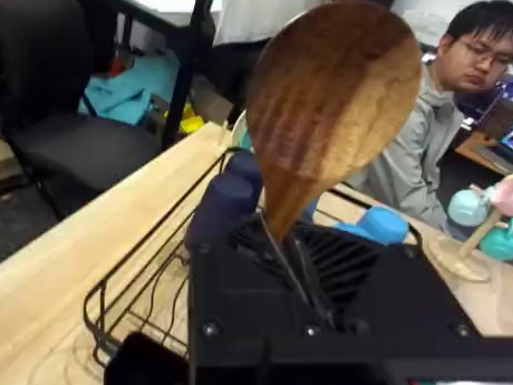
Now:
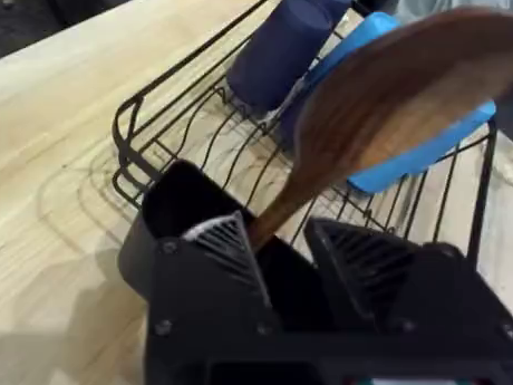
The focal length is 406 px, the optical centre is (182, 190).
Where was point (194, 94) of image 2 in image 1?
[159, 260]
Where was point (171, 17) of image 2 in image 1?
[133, 201]
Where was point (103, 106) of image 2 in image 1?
[79, 291]
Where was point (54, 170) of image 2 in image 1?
[42, 355]
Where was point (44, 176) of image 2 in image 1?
[33, 363]
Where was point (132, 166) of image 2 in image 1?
[110, 338]
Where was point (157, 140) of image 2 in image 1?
[130, 309]
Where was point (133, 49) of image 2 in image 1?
[104, 235]
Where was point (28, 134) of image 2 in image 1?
[19, 327]
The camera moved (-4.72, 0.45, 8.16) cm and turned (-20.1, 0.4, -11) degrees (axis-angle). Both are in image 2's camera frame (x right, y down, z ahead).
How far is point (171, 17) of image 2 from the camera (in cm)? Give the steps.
Match in image 1: (133, 201)
Lens distortion: small
Corrected for the turn = (133, 201) rotated by (20.1, -0.4, 11) degrees = (140, 44)
Parallax in x = 140 − 171 = -31 px
Pixels from centre = 140 − 182 = -42 px
Depth = (focal length × move right − pixels from centre × move ahead) ÷ parallax = (406 × (-4.72) − (-42) × 8.16) ÷ (-31) = (-1916.32 − (-342.72)) ÷ (-31) = -1573.6 ÷ (-31) = 50.8 cm
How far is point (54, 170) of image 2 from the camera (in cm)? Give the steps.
Match in image 1: (42, 355)
Lens distortion: small
Corrected for the turn = (42, 355) rotated by (20.1, -0.4, 11) degrees = (34, 178)
Parallax in x = 34 − 54 = -20 px
Pixels from centre = 34 − 182 = -148 px
Depth = (focal length × move right − pixels from centre × move ahead) ÷ parallax = (406 × (-4.72) − (-148) × 8.16) ÷ (-20) = (-1916.32 − (-1207.68)) ÷ (-20) = -708.64 ÷ (-20) = 35.4 cm
